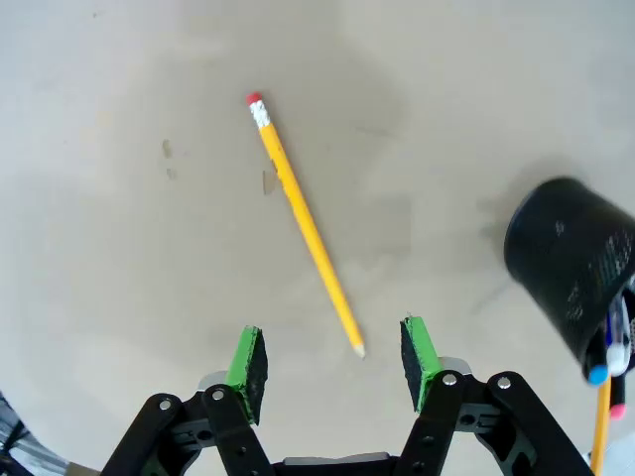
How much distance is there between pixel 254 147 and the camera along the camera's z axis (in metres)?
0.174

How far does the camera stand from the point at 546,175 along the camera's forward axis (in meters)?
0.182

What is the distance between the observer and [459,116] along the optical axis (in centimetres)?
16.7

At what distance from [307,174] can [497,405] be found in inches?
5.44

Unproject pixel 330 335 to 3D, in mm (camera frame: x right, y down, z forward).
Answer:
(4, 53, 233)

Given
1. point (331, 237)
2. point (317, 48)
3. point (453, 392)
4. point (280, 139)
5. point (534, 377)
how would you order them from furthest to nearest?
point (534, 377) → point (331, 237) → point (280, 139) → point (317, 48) → point (453, 392)

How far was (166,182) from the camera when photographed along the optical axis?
7.12 inches

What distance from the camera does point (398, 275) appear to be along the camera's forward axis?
0.694 feet

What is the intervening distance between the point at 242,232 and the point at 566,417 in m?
0.384

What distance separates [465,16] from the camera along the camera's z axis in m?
0.141

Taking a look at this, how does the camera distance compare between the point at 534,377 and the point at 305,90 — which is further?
the point at 534,377

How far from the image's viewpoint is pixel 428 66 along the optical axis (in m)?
0.155

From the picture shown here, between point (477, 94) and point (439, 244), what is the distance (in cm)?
8.8

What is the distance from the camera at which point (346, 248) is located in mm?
202

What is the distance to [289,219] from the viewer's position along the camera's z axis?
19.3 cm

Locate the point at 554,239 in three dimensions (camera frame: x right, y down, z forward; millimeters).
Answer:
(117, -8, 157)

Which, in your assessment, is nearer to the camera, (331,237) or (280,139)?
(280,139)

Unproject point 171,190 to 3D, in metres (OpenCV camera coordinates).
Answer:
(-0.084, -0.035, 0.183)

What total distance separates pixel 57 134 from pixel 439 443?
0.238 metres

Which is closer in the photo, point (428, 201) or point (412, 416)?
point (428, 201)

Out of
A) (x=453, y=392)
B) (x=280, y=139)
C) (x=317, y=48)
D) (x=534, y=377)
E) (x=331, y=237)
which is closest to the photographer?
(x=453, y=392)

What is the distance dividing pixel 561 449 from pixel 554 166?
0.544 feet

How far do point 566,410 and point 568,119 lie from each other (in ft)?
0.990
